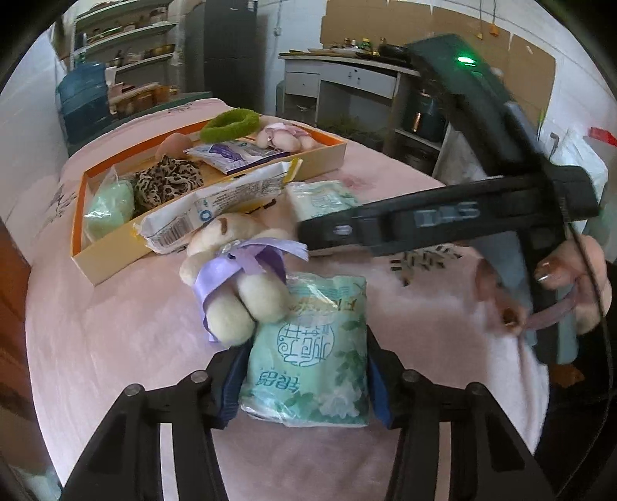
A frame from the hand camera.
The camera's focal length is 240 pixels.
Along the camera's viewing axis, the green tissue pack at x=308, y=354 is 3.5 in out.
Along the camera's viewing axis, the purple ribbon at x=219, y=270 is 3.9 in out.
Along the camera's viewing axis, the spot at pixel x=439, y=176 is 40.7 in out.
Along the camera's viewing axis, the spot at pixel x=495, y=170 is 3.2 in out.
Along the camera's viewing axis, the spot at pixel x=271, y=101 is 81.2 in out.
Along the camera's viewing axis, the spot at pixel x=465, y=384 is 4.3 in out.
